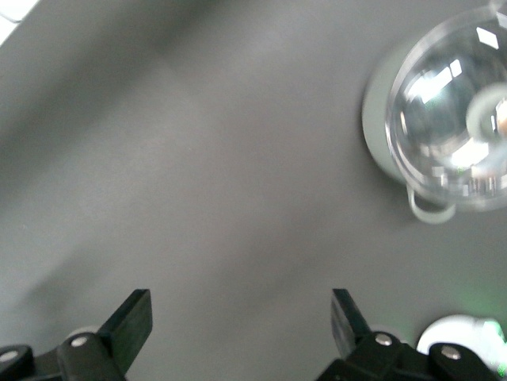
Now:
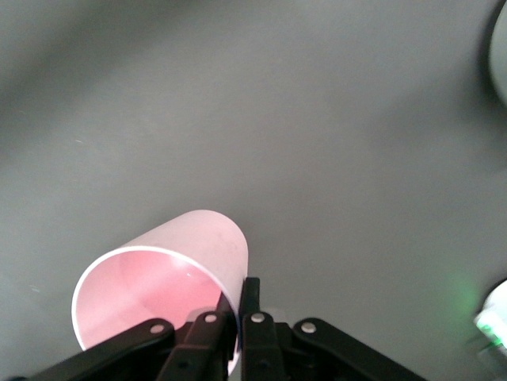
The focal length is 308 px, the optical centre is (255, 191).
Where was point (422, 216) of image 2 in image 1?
[339, 275]
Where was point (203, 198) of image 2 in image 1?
[139, 269]
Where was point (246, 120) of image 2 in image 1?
[168, 200]
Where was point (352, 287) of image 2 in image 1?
[288, 345]
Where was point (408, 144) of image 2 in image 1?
[314, 213]
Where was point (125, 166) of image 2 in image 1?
[67, 245]
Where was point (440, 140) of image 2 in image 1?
[341, 207]
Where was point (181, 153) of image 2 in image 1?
[115, 232]
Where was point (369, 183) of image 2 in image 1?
[286, 249]
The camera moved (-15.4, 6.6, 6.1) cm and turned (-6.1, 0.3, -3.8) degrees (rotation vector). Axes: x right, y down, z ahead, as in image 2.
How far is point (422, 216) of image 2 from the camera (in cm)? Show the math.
Same point in image 1: (339, 275)
Lens distortion: small
Without the rotation = (339, 275) rotated by (6.1, -0.3, 3.8) degrees = (331, 246)
Parallax in x = 331 - 422 = -91 px
Pixels from centre = 331 - 255 = 76 px
Depth = (focal length * move right - pixels from centre * move ahead) / parallax = (308 * (-15.4) - 76 * 6.1) / (-91) = (-4743.2 - 463.6) / (-91) = -5206.8 / (-91) = 57.2 cm
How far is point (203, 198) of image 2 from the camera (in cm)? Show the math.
Same point in image 1: (139, 269)
Lens distortion: small
Without the rotation = (139, 269) rotated by (6.1, -0.3, 3.8) degrees = (136, 227)
Parallax in x = 136 - 203 = -67 px
Pixels from centre = 136 - 255 = -119 px
Depth = (focal length * move right - pixels from centre * move ahead) / parallax = (308 * (-15.4) - (-119) * 6.1) / (-67) = (-4743.2 - (-725.9)) / (-67) = -4017.3 / (-67) = 60.0 cm
